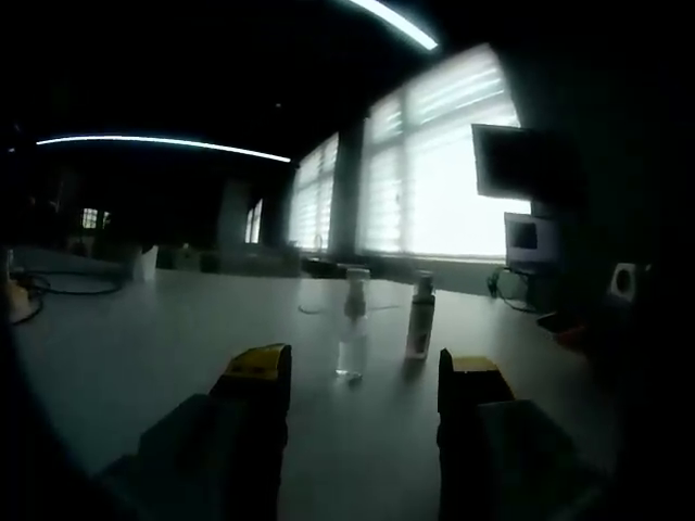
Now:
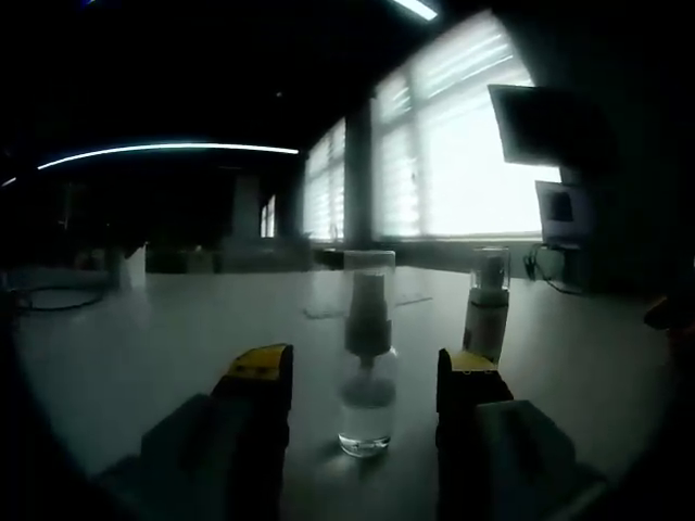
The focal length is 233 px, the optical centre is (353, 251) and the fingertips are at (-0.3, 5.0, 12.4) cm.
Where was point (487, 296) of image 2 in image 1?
[422, 300]
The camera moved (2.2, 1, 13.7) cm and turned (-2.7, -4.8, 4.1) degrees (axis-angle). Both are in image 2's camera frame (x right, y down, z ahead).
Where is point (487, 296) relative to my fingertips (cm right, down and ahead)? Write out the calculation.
Match in image 1: (422, 300)
Lens distortion: too large to triangulate
Estimated depth ≈ 14.0 cm
Right of the camera ≈ 9.2 cm
Down from the camera ≈ 3.2 cm
From the fingertips = (right, down, depth) - fingertips = (9.2, 3.2, 14.0) - (-0.3, 5.0, 12.4) = (9.5, -1.8, 1.6) cm
Between the fingers? no
